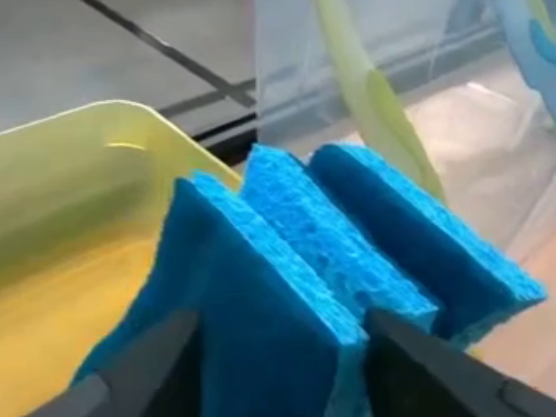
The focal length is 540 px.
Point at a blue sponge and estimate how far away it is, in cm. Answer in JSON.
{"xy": [480, 284], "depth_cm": 11.4}
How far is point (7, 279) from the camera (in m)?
0.234
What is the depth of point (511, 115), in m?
0.200
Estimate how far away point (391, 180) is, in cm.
12.9
